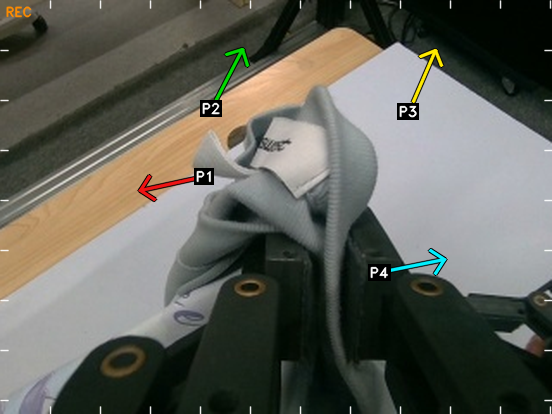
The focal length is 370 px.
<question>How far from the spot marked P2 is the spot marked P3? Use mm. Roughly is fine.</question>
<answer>approximately 758 millimeters</answer>
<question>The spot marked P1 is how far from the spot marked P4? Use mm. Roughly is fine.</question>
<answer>approximately 346 millimeters</answer>
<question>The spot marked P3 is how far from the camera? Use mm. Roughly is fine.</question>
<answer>approximately 1444 millimeters</answer>
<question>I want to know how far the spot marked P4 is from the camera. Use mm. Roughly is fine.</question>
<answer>approximately 370 millimeters</answer>
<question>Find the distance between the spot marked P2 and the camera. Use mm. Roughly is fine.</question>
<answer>approximately 1499 millimeters</answer>
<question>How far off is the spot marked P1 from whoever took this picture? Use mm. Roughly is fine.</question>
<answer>approximately 448 millimeters</answer>
